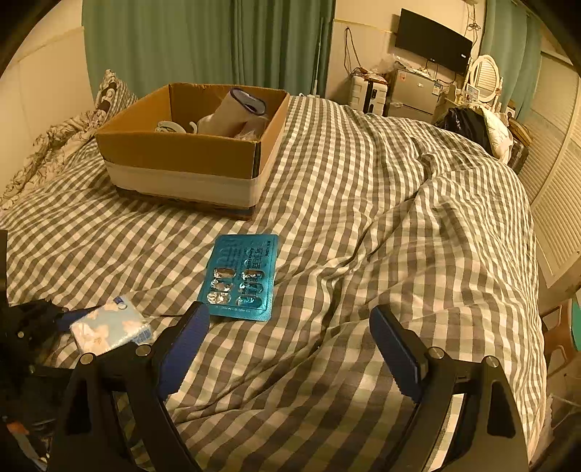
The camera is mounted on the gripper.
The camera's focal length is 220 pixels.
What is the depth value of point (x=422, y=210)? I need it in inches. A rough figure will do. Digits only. 9
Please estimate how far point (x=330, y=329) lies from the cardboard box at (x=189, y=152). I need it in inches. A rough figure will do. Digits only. 8
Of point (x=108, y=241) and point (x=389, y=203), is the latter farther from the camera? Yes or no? Yes.
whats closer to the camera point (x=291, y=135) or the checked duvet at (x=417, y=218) checked duvet at (x=417, y=218)
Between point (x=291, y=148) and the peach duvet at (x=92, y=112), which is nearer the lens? Not visible.
